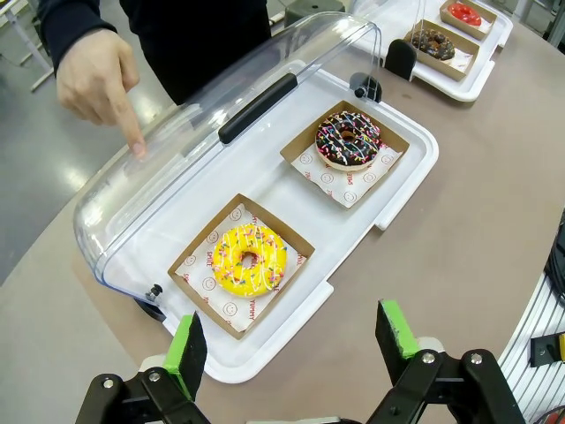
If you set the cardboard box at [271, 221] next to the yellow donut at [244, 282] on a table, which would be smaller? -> The yellow donut.
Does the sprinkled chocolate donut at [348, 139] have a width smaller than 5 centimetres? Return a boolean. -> False
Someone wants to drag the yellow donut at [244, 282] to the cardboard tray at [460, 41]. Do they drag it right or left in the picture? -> Right.
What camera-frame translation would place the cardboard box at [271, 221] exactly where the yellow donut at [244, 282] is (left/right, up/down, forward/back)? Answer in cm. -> Left by 3.1 centimetres / down by 7.2 centimetres / back by 4.3 centimetres.
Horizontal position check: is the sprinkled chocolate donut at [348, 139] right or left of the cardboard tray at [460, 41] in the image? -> Left.
